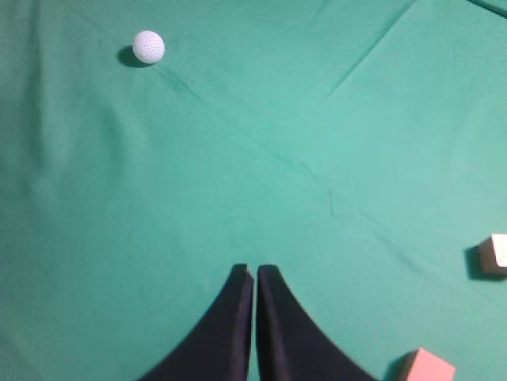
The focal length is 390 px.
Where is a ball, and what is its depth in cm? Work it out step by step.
Position in the image: (147, 46)
Edge pixels: (148, 30), (148, 63)
Span in pixels = 63 - 30 = 33 px
True span ~ 4.2 cm
Depth = focal length * true span / span in pixels = 390 * 4.2 / 33 = 49.6 cm
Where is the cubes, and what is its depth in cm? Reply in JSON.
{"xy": [426, 367], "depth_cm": 31.9}
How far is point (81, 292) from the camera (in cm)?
39.1
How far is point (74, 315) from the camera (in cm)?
38.1
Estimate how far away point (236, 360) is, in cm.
6.8
